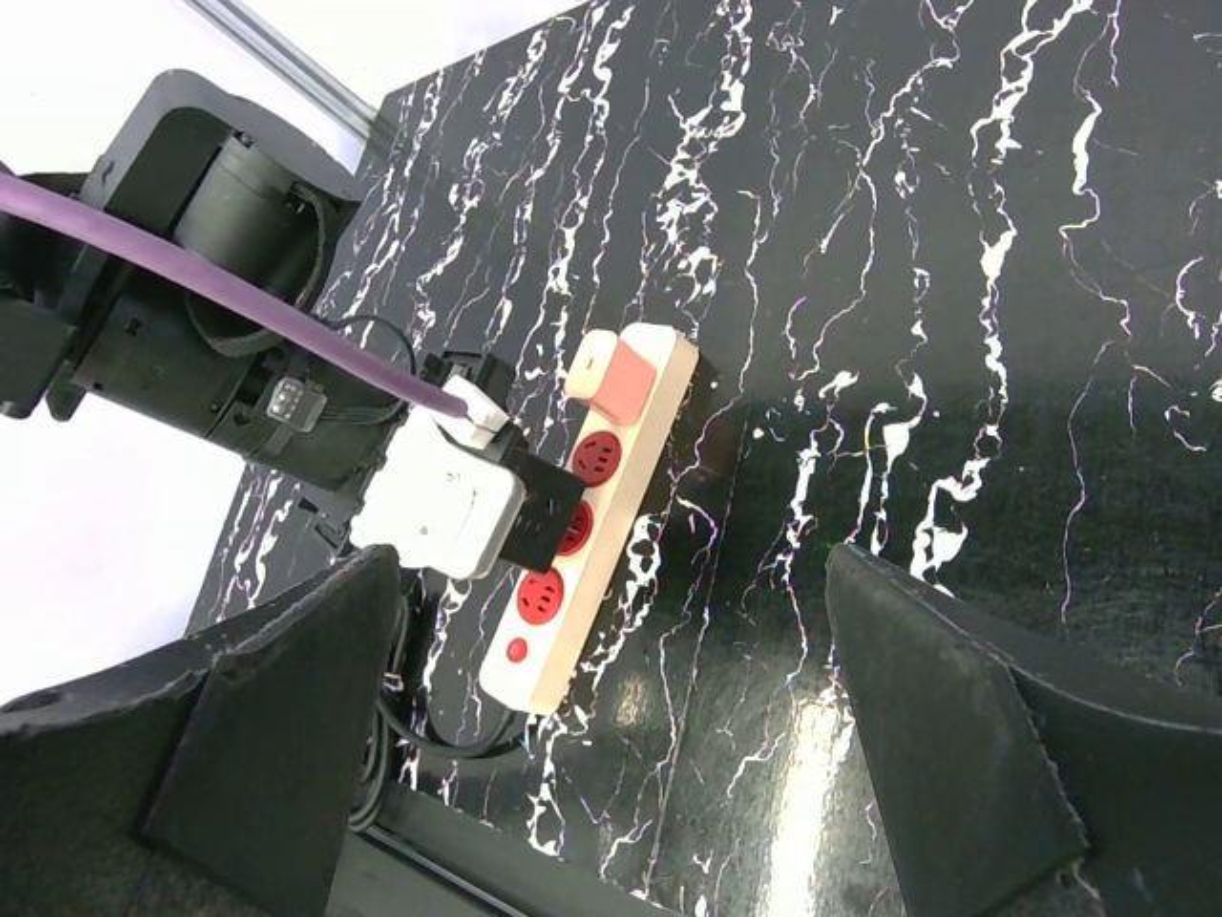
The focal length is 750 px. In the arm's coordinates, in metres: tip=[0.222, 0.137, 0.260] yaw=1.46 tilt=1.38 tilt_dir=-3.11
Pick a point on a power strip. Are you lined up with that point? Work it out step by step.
Power strip: pixel (634, 377)
Where the gripper would land if it went straight down: (943, 713)
Gap right in the image ≈ -0.123 m
Gap up in the image ≈ 0.196 m
Image right, in the arm's axes = (cos(yaw), sin(yaw)) = (cos(1.46), sin(1.46)) = (0.111, 0.994)
Image up, in the arm's axes = (-sin(yaw), cos(yaw)) = (-0.994, 0.111)
Move = gap right × image right + gap up × image up = -0.123 × (0.111, 0.994) + 0.196 × (-0.994, 0.111) = (-0.208, -0.101) m
Goal = tip + move = (0.222, 0.137) + (-0.208, -0.101) = (0.014, 0.036) m
Length of the move = √((-0.208)² + (-0.101)²) = 0.231 m
Lined up (within 0.02 m)? 0.231 ≥ 0.02, so no
